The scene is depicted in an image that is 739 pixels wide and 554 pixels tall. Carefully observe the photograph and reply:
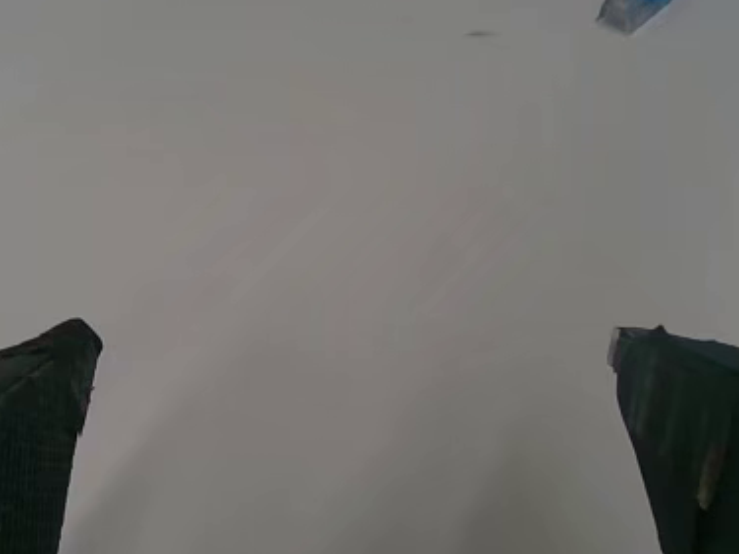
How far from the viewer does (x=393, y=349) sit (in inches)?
6.58

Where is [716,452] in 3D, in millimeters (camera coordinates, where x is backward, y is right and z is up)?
(-80, 34, -17)

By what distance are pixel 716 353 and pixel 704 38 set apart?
17.8 centimetres

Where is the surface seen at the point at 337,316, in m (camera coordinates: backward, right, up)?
(-0.173, -0.007, -0.009)

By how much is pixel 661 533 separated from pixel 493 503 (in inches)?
2.10

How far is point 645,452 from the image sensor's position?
96 millimetres

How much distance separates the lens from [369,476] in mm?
147

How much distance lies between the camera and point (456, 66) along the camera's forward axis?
0.745ft

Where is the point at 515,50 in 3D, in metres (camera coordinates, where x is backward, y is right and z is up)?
(-0.232, 0.042, 0.066)

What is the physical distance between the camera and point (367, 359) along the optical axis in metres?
0.165

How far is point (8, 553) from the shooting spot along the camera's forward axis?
2.74 inches

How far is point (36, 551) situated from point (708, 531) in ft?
0.227

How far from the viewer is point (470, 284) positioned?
17.9 cm

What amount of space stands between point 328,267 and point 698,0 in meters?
0.148

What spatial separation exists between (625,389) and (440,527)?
0.177ft

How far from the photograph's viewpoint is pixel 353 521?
14.1cm

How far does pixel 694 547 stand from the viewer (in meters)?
0.084
